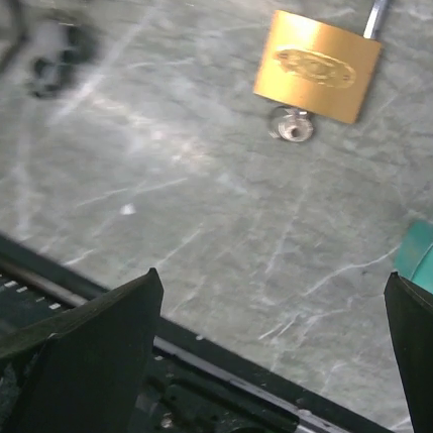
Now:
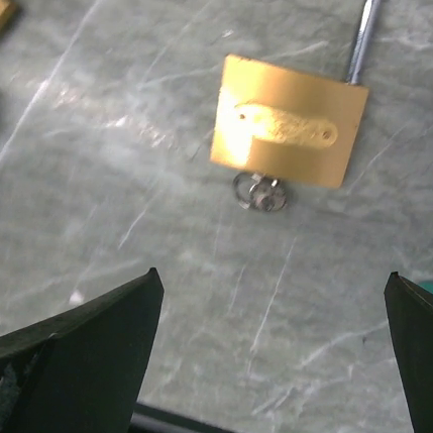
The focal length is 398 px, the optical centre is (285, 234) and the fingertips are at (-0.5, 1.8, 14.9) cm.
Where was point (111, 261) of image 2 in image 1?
[162, 179]
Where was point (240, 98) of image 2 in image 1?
[284, 44]
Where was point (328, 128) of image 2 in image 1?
[348, 72]
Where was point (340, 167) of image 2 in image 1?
[355, 105]
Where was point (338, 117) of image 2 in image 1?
[356, 63]
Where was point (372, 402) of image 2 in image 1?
[367, 338]
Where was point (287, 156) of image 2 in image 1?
[314, 93]
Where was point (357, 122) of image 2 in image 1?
[371, 70]
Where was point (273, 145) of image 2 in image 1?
[305, 82]
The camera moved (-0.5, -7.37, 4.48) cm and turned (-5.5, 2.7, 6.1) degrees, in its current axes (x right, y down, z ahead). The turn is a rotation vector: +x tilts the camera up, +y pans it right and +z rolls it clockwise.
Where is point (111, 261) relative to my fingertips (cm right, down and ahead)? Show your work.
Match in image 1: (162, 179)
Lens distortion: small
With the camera's turn undone = (162, 179) rotated by (5.5, -2.7, -6.1) degrees = (131, 153)
Parallax in y = 153 - 261 = -108 px
Pixels from centre = 153 - 234 = -81 px
Depth = (focal length * move down - pixels from centre * move ahead) / parallax = (398 * (-7.37) - (-81) * 4.48) / (-108) = (-2933.26 - (-362.88)) / (-108) = -2570.38 / (-108) = 23.8 cm
Right of the camera = (x - centre x) * depth / focal length = (111 - 285) * 23.8 / 398 = -10.4 cm
Down from the camera = (y - centre y) * depth / focal length = (261 - 234) * 23.8 / 398 = 1.6 cm
Offset = (right, down, depth) - fingertips = (-10.4, 1.6, 23.8) - (-0.5, 1.8, 14.9) = (-9.9, -0.2, 8.9) cm
If I closed now, would that point be between the fingertips? no
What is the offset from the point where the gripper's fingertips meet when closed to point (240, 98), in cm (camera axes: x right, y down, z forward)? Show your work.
Match in image 1: (284, 44)
Lens distortion: small
With the camera's turn undone = (284, 44) rotated by (5.5, -2.7, -6.1) degrees = (241, -4)
Parallax in y = -4 - 98 = -102 px
Pixels from centre = -4 - 234 = -238 px
Depth = (focal length * move down - pixels from centre * move ahead) / parallax = (398 * (-7.37) - (-238) * 4.48) / (-102) = (-2933.26 - (-1066.24)) / (-102) = -1867.02 / (-102) = 18.3 cm
Right of the camera = (x - centre x) * depth / focal length = (240 - 285) * 18.3 / 398 = -2.1 cm
Down from the camera = (y - centre y) * depth / focal length = (98 - 234) * 18.3 / 398 = -6.3 cm
Offset = (right, down, depth) - fingertips = (-2.1, -6.3, 18.3) - (-0.5, 1.8, 14.9) = (-1.6, -8.1, 3.4) cm
If I closed now, would that point be between the fingertips? no
